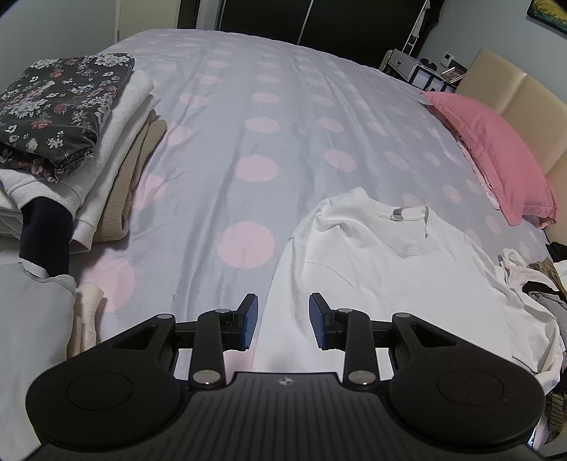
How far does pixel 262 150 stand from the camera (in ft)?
1.414

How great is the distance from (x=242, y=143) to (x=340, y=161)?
0.596 ft

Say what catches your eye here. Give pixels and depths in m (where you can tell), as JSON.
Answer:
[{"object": "headboard", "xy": [521, 95]}, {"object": "bed", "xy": [283, 106], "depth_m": 0.550}, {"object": "white shirt", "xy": [389, 269], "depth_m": 0.358}, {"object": "pink pillow", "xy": [496, 149], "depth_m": 0.646}]

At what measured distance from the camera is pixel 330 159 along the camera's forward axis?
0.470 m

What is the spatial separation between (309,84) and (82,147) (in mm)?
676

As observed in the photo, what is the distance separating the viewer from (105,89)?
21.1cm

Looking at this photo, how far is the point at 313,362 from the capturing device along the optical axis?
0.255 m

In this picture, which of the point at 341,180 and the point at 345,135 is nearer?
the point at 341,180

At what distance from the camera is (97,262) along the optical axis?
0.246m

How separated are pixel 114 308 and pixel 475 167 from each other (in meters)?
0.990

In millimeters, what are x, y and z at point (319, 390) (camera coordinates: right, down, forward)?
(8, 36, 57)

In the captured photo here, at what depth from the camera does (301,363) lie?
25.2cm

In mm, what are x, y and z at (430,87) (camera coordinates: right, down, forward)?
(807, -872, 1150)

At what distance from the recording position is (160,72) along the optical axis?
0.533m

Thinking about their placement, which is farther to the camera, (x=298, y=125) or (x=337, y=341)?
(x=298, y=125)

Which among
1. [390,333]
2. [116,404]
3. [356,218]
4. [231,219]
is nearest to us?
[116,404]

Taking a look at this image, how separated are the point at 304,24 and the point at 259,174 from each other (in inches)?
65.57

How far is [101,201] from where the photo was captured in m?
0.229
